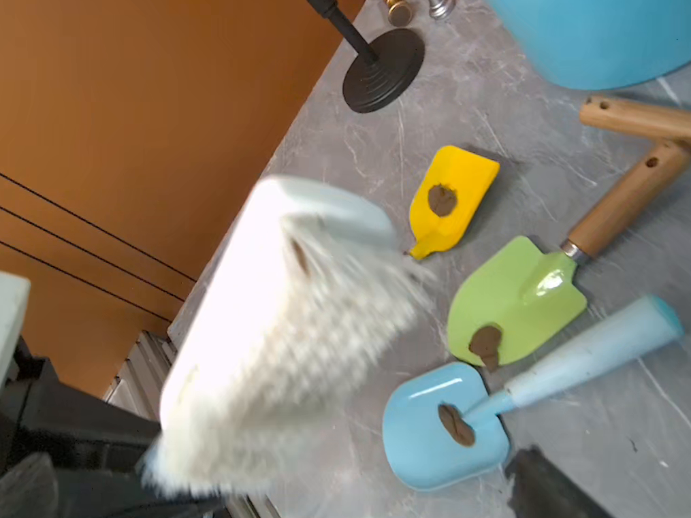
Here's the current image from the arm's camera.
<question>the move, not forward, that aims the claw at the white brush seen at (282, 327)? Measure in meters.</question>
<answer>The in-plane displacement between the gripper axis and the white brush seen at (282, 327) amounts to 0.001 m to the left and 0.030 m up.</answer>
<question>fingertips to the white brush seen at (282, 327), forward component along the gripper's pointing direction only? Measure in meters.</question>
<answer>For the fingertips to be even with the white brush seen at (282, 327), the arm must advance 0.008 m.</answer>
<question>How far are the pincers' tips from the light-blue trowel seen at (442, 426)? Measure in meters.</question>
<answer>Measured from the fingertips, the light-blue trowel seen at (442, 426) is 0.277 m away.</answer>
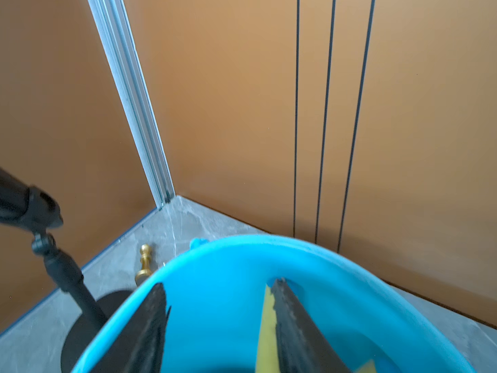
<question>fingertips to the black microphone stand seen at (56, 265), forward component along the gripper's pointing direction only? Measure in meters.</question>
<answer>For the fingertips to be even with the black microphone stand seen at (56, 265), the arm must advance 0.105 m.</answer>
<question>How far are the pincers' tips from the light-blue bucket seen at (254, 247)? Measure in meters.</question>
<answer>Measured from the fingertips, the light-blue bucket seen at (254, 247) is 0.099 m away.</answer>
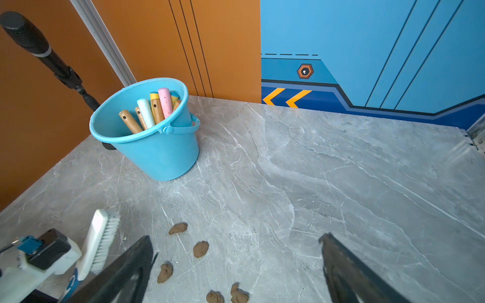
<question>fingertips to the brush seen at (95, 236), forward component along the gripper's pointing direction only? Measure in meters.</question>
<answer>For the fingertips to be even with the brush seen at (95, 236), the arm must advance 0.104 m.</answer>
